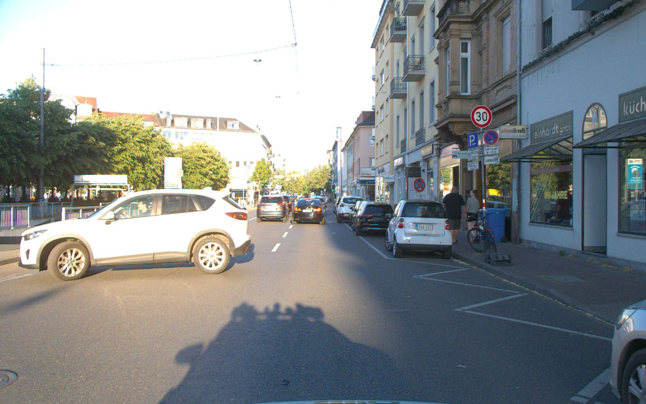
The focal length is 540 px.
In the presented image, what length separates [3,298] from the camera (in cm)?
882

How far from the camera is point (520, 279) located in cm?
1071

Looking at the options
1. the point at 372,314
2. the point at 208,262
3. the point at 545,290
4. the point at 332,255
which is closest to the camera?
the point at 372,314

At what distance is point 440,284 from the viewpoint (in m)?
10.4

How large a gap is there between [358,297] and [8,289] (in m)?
6.33

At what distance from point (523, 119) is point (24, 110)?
31970 mm

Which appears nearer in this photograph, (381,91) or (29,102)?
(29,102)

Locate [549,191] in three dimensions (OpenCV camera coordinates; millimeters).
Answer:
(6709, -222, 16473)

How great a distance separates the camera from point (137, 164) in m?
45.6

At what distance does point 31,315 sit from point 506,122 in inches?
610

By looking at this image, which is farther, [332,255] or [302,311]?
[332,255]

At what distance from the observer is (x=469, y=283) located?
10.4 m

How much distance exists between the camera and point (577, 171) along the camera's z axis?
13.7 meters

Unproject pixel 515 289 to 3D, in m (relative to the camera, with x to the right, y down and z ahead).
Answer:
(3.43, 1.59, 9.96)

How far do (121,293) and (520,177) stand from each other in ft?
41.5

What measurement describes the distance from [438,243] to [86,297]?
915 cm

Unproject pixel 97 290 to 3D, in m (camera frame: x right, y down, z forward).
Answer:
(-4.02, 1.52, 9.47)

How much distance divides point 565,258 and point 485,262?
210cm

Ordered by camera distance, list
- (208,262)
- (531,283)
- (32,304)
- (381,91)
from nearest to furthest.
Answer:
(32,304), (531,283), (208,262), (381,91)

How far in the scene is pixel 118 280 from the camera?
34.0 feet

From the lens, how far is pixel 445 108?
2284 centimetres

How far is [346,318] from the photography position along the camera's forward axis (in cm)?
721

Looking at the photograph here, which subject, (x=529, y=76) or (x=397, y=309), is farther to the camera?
(x=529, y=76)
